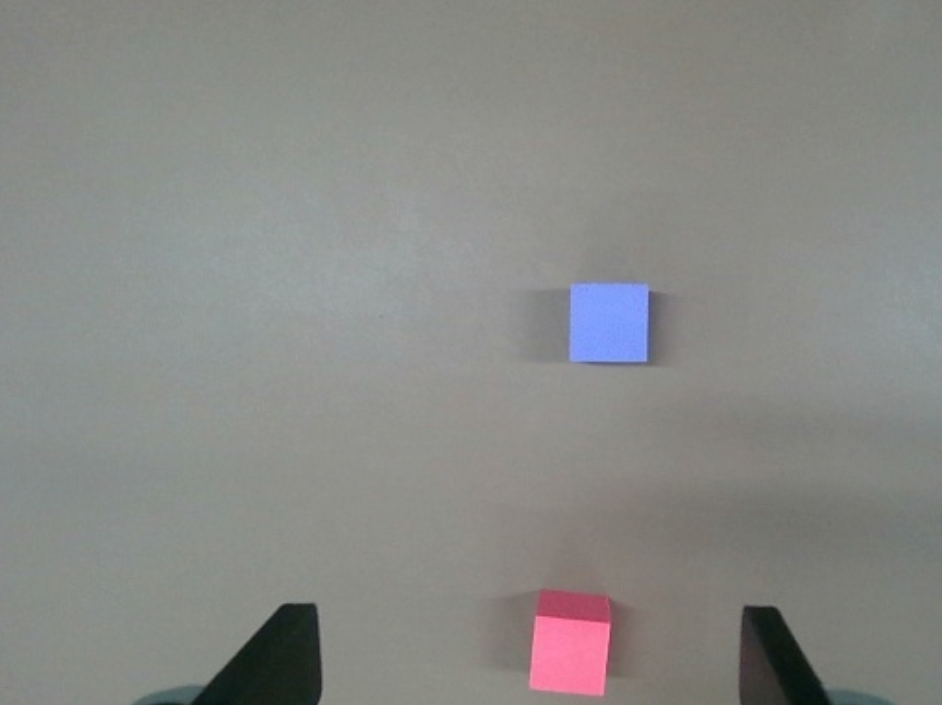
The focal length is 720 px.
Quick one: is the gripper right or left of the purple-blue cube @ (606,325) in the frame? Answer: left
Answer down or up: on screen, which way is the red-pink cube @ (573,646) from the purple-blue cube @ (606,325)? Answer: down
